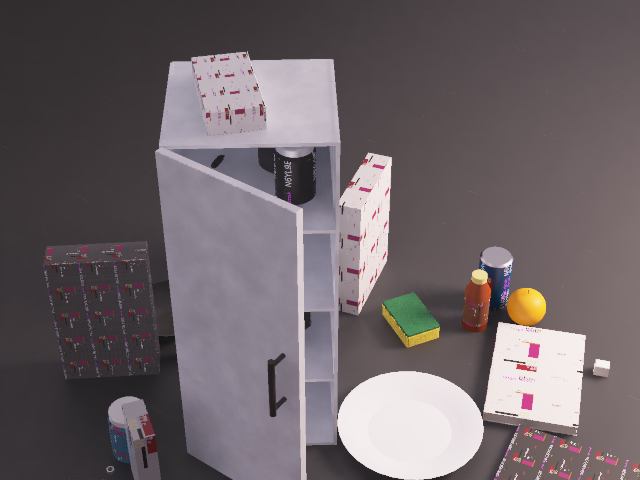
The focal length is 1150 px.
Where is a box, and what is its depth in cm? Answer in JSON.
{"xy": [103, 309], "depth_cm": 210.4}
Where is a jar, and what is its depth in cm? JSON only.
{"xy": [295, 174], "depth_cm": 178.1}
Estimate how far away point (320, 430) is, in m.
2.095
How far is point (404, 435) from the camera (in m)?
2.088
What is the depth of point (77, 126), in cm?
290.8
